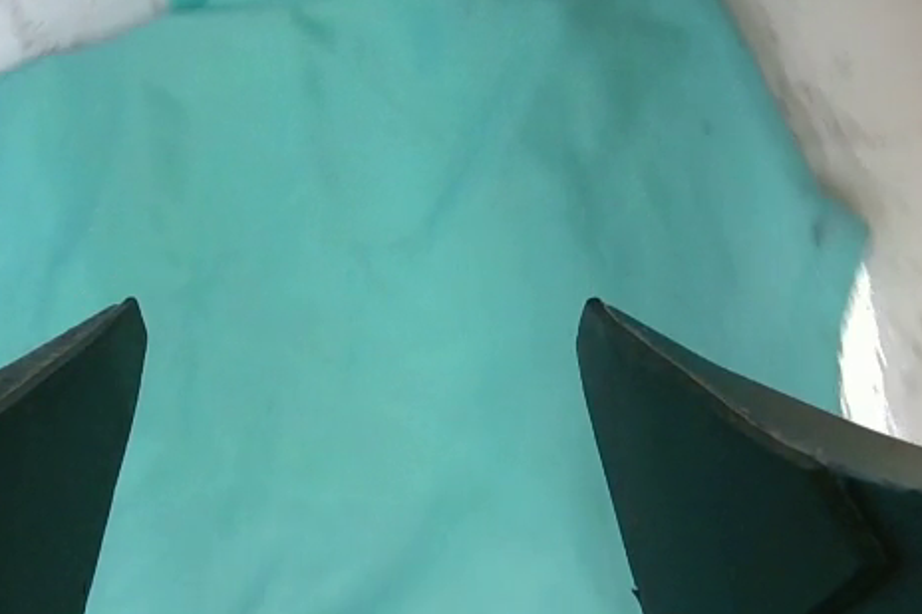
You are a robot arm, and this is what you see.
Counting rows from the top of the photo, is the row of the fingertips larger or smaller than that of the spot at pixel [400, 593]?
The row number is smaller for the fingertips.
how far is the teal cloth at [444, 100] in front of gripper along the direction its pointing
136 millimeters from the fingertips.
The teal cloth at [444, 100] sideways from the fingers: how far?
31 millimeters right, more or less.
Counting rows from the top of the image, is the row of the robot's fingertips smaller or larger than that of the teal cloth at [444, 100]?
The row number is larger for the robot's fingertips.
